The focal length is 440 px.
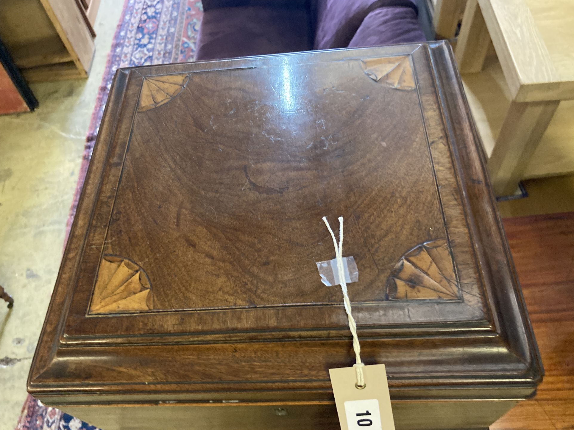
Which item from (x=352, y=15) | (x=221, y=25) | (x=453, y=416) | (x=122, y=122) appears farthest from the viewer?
(x=221, y=25)

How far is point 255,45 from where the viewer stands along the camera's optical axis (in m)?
1.40

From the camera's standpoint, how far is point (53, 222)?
1.65 m

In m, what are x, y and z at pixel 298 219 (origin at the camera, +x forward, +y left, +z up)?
(0.63, -0.02, -0.01)

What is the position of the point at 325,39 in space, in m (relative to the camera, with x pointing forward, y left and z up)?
(1.22, -0.11, 0.49)

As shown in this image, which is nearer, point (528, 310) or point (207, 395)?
point (207, 395)

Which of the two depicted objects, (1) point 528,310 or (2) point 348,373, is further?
(1) point 528,310

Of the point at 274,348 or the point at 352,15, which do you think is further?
the point at 352,15

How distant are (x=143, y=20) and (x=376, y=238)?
6.80 feet

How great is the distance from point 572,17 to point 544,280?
0.52 m

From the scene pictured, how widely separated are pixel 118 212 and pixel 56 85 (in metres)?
1.68

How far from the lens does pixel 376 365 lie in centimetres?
51

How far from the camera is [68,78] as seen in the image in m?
2.03

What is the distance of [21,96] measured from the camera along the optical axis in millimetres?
1874

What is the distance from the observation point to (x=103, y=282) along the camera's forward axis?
24.3 inches

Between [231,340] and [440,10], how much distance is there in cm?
115

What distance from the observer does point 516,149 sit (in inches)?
39.1

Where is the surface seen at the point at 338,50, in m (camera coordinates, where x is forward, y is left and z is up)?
(0.83, -0.10, 0.31)

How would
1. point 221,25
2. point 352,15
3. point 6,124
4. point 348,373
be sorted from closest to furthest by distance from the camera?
point 348,373, point 352,15, point 221,25, point 6,124

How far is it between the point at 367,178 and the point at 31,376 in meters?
0.53

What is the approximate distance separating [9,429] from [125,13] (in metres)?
1.94

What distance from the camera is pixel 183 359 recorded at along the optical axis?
0.55m

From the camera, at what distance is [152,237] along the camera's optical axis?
2.10 ft
